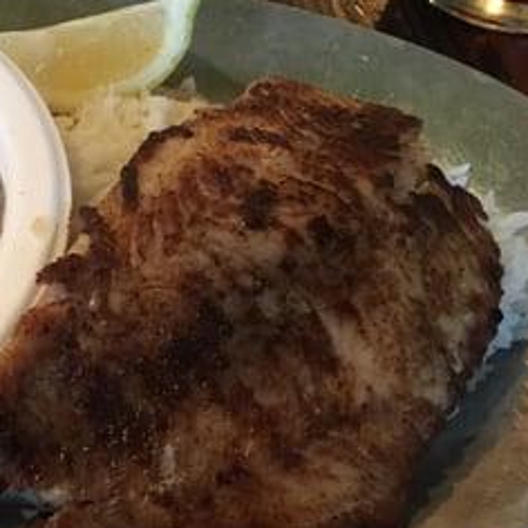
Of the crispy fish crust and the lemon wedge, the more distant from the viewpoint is the lemon wedge.
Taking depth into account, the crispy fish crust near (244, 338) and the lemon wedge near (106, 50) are 15.2 cm apart.
